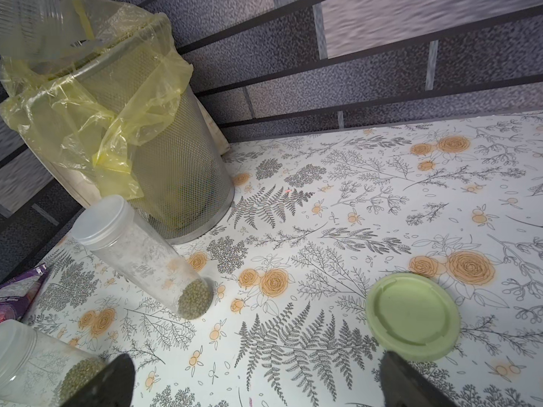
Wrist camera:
(1) How far forward is the pale green lid at (412, 315), measured from the fingertips along where the gripper points in centimeters? Answer in a sentence.
Solution: Moving straight along its axis, the tool tip reaches the level of the pale green lid at (412, 315) after 12.3 cm.
(2) Q: in the gripper's own frame, how should the end effector translate to align with the bin at (171, 154) in centimeters? Answer in a sentence.
Solution: You point straight at the bin at (171, 154) after moving 11.8 cm left and 1.4 cm up.
(3) remaining gripper advance to the bin at (171, 154) in centimeters? Answer in a sentence.
Solution: The forward distance from the fingertips along the tool axis to the bin at (171, 154) is 29.0 cm.
(4) Is the pale green lid at (412, 315) leftward or rightward of the gripper? Answer in a sentence.
Solution: In the photo, the pale green lid at (412, 315) is found to the right of the gripper.
